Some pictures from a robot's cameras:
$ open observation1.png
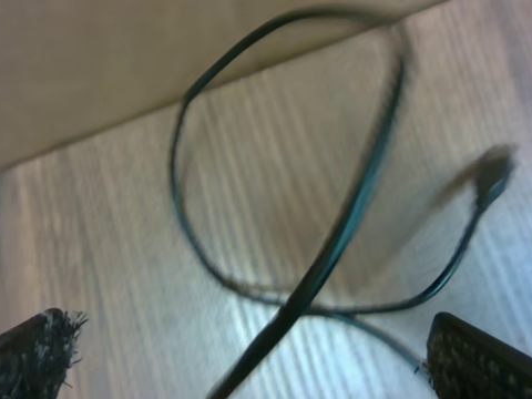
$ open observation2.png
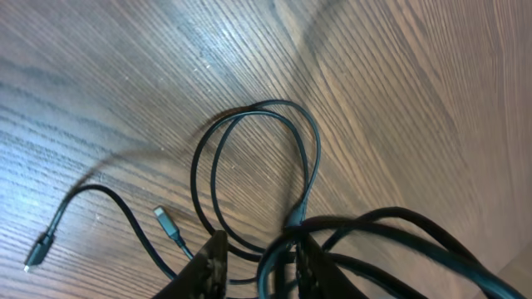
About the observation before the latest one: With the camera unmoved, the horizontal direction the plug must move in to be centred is left.
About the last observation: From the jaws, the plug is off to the left as seen in the photo.
